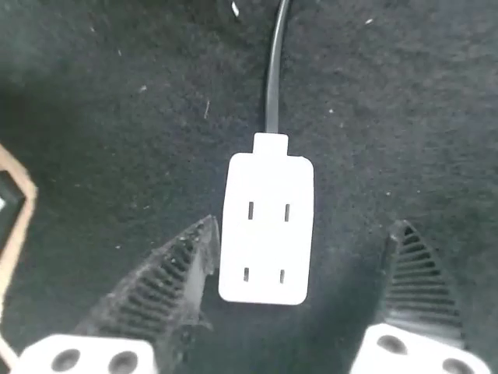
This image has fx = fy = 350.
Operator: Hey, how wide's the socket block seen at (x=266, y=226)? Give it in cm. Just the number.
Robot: 3.2
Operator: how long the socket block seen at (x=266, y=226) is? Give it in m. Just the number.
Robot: 0.060
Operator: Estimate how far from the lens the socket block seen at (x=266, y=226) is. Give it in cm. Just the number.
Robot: 12.4
